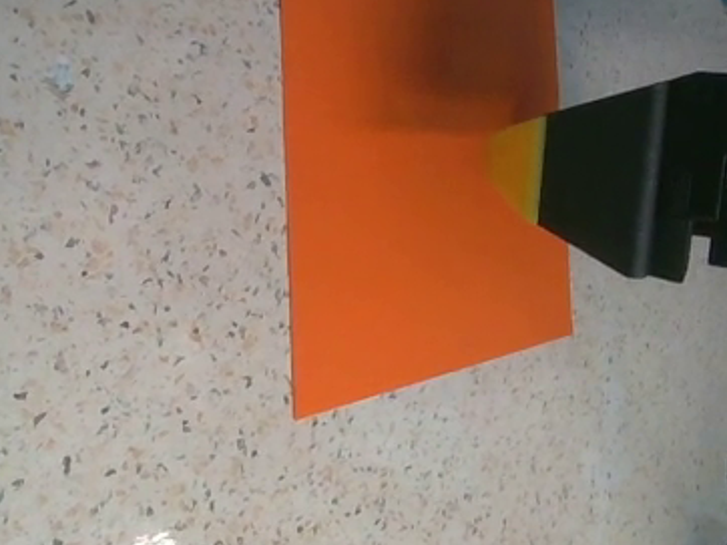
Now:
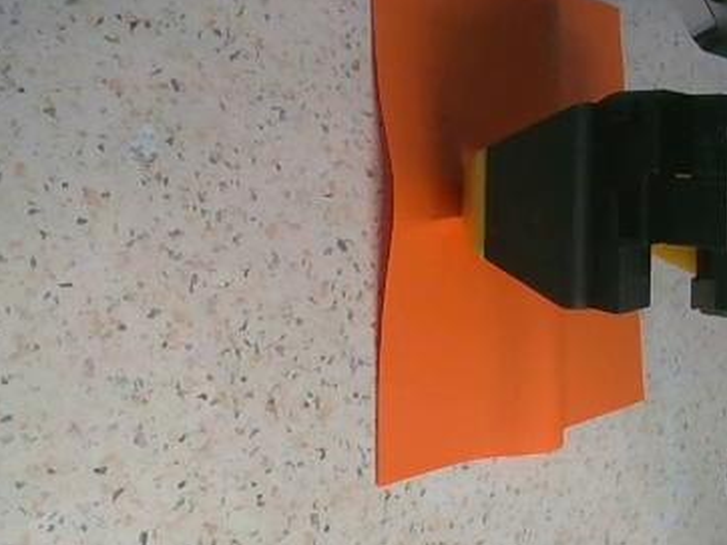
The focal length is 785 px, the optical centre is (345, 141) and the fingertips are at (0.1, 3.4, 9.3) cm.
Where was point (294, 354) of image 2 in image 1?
[218, 285]
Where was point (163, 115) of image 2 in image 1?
[78, 46]
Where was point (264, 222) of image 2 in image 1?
[185, 155]
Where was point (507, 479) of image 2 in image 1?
[434, 408]
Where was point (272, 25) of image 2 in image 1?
out of view
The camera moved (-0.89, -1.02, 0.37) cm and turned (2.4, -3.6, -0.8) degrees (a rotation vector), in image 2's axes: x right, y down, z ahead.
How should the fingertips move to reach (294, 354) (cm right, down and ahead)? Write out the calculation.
In image 1: (218, 285)
Lens distortion: small
Corrected for the turn = (218, 285) rotated by (-2.4, 3.6, 0.8) degrees = (265, 316)
Parallax in y = 316 - 354 = -38 px
Pixels from centre = 316 - 141 = 175 px
Depth = (focal length * move down - pixels from centre * move ahead) / parallax = (785 * (-1.02) - 175 * 0.37) / (-38) = (-800.7 - 64.75) / (-38) = -865.45 / (-38) = 22.8 cm
Right of the camera = (x - centre x) * depth / focal length = (294 - 345) * 22.8 / 785 = -1.5 cm
Down from the camera = (y - centre y) * depth / focal length = (354 - 141) * 22.8 / 785 = 6.2 cm
Offset = (right, down, depth) - fingertips = (-1.5, 6.2, 22.8) - (0.1, 3.4, 9.3) = (-1.6, 2.8, 13.5) cm
Between the fingers? no
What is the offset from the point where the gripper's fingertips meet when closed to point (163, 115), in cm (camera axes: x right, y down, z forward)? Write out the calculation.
In image 1: (78, 46)
Lens distortion: small
Corrected for the turn = (78, 46) rotated by (-2.4, 3.6, 0.8) degrees = (134, 77)
Parallax in y = 77 - 115 = -38 px
Pixels from centre = 77 - 141 = -64 px
Depth = (focal length * move down - pixels from centre * move ahead) / parallax = (785 * (-1.02) - (-64) * 0.37) / (-38) = (-800.7 - (-23.68)) / (-38) = -777.02 / (-38) = 20.4 cm
Right of the camera = (x - centre x) * depth / focal length = (163 - 345) * 20.4 / 785 = -4.7 cm
Down from the camera = (y - centre y) * depth / focal length = (115 - 141) * 20.4 / 785 = -0.7 cm
Offset = (right, down, depth) - fingertips = (-4.7, -0.7, 20.4) - (0.1, 3.4, 9.3) = (-4.8, -4.1, 11.1) cm
Between the fingers? no
